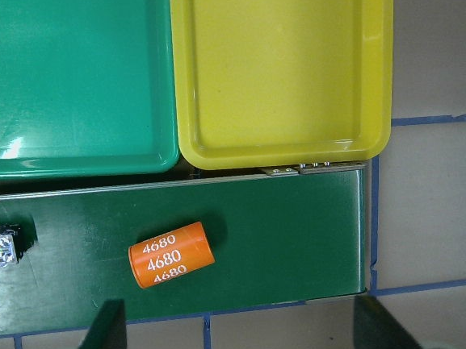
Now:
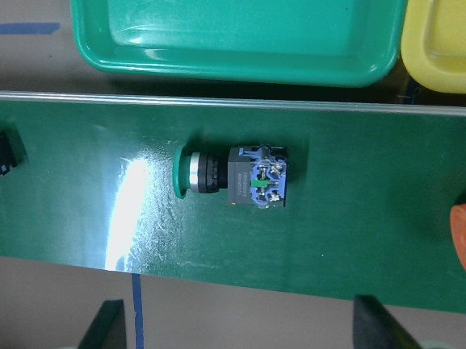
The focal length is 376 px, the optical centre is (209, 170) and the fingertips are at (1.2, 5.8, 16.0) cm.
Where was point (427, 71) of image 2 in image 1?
[196, 159]
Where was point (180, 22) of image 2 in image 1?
[38, 141]
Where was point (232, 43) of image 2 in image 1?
[77, 152]
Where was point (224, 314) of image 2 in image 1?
out of view
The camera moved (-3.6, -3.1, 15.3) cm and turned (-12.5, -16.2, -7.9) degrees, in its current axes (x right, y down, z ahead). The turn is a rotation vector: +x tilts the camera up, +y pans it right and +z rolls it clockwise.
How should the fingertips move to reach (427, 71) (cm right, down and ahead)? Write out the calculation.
Match in image 1: (196, 159)
Lens distortion: small
Without the rotation = (196, 159) rotated by (12.5, 16.2, 7.9) degrees = (313, 79)
Parallax in x = 313 − 427 = -114 px
Pixels from centre = 313 − 209 = 104 px
Depth = (focal length × move right − pixels from centre × move ahead) / parallax = (376 × (-3.6) − 104 × 15.3) / (-114) = (-1353.6 − 1591.2) / (-114) = -2944.8 / (-114) = 25.8 cm
Right of the camera = (x − centre x) × depth / focal length = (427 − 209) × 25.8 / 376 = 15.0 cm
Down from the camera = (y − centre y) × depth / focal length = (71 − 170) × 25.8 / 376 = -6.8 cm
From the fingertips = (right, down, depth) − fingertips = (15.0, -6.8, 25.8) − (1.2, 5.8, 16.0) = (13.8, -12.6, 9.8) cm
If I closed now, would that point be between the fingertips? no
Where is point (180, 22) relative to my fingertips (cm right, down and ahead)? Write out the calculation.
Match in image 1: (38, 141)
Lens distortion: small
Without the rotation = (38, 141) rotated by (12.5, 16.2, 7.9) degrees = (161, 46)
Parallax in y = 46 − 22 = 24 px
Pixels from centre = 46 − 170 = -124 px
Depth = (focal length × move down − pixels from centre × move ahead) / parallax = (376 × (-3.1) − (-124) × 15.3) / 24 = (-1165.6 − (-1897.2)) / 24 = 731.6 / 24 = 30.5 cm
Right of the camera = (x − centre x) × depth / focal length = (180 − 209) × 30.5 / 376 = -2.4 cm
Down from the camera = (y − centre y) × depth / focal length = (22 − 170) × 30.5 / 376 = -12.0 cm
From the fingertips = (right, down, depth) − fingertips = (-2.4, -12.0, 30.5) − (1.2, 5.8, 16.0) = (-3.6, -17.8, 14.5) cm
If I closed now, would that point be between the fingertips? no
